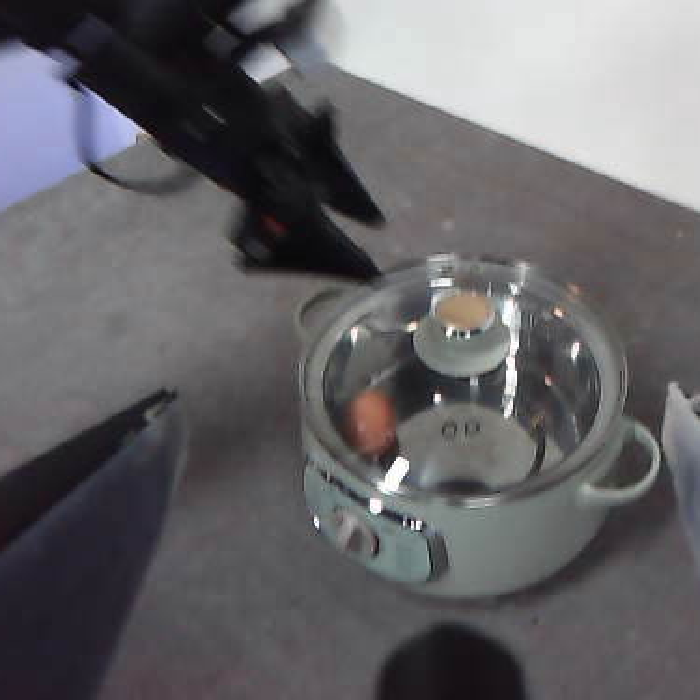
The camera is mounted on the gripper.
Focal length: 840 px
[request] Next: the egg or the pot, which is closer to the camera?
[reply] the pot
[request] Could you tell me how far apart the egg @ column 372, row 420 and the pot @ column 463, row 525 really are?
[reply] approx. 14.1 centimeters
[request] Is the pot's width under 60 centimeters?
[reply] yep
